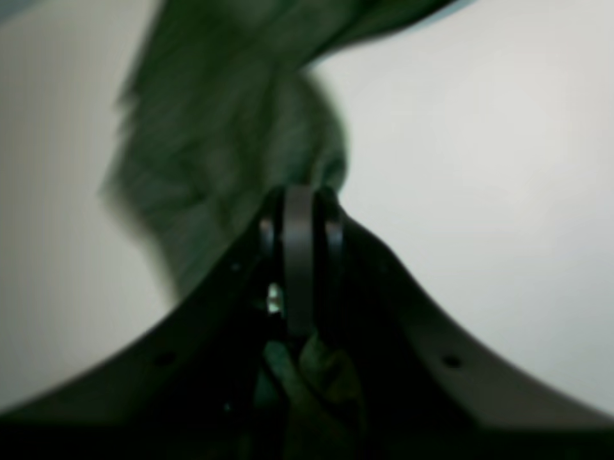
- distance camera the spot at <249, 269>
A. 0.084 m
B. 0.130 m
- A. 0.084 m
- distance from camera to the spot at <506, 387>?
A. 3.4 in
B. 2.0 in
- B. 2.0 in
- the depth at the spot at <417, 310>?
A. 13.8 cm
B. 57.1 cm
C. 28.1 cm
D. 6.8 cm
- D. 6.8 cm
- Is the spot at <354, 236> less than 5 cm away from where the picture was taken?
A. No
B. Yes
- A. No
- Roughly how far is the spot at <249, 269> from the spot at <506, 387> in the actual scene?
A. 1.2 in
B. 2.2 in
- B. 2.2 in
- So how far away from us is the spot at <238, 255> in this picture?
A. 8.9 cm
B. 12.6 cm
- A. 8.9 cm
